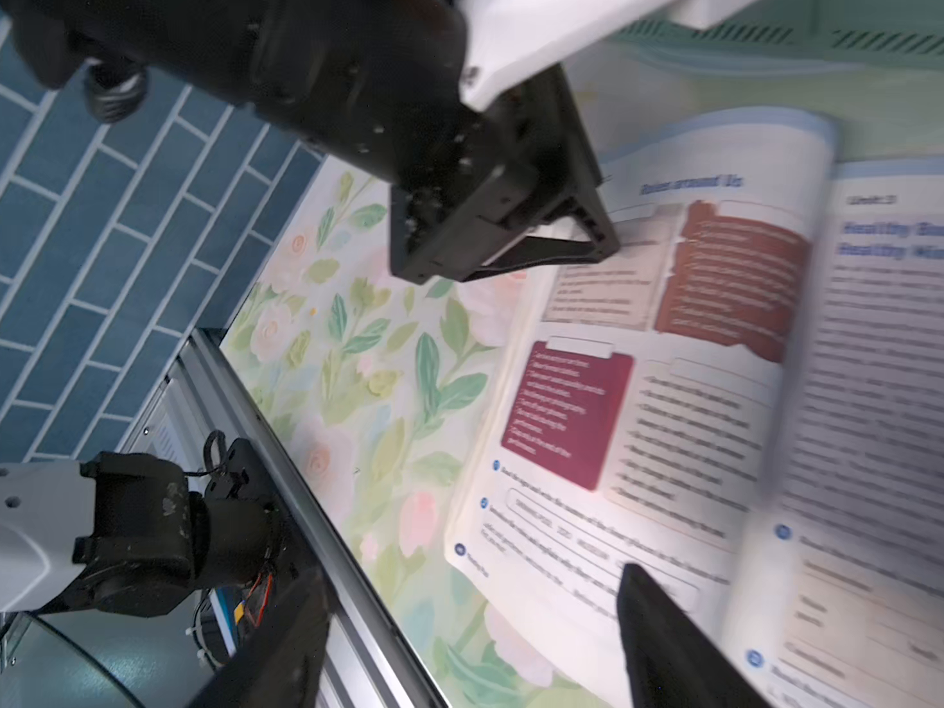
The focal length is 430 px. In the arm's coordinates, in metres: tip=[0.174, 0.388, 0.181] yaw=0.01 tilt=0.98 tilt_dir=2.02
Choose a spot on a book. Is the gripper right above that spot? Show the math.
Book: at (777, 417)
Spot straight below the gripper: (624, 546)
Gap right in the picture ≈ 0.077 m
Gap up in the picture ≈ 0.054 m
Picture right, in the arm's axes = (cos(yaw), sin(yaw)) = (cos(0.01), sin(0.01)) = (1.000, 0.010)
Picture up, in the arm's axes = (-sin(yaw), cos(yaw)) = (-0.010, 1.000)
Move = gap right * picture right + gap up * picture up = 0.077 * (1.000, 0.010) + 0.054 * (-0.010, 1.000) = (0.076, 0.055) m
New position = tip + move = (0.174, 0.388) + (0.076, 0.055) = (0.250, 0.443) m
Distance to move = sqrt(0.076^2 + 0.055^2) = 0.094 m
Lined up (within 0.02 m)? 0.094 >= 0.02, so no
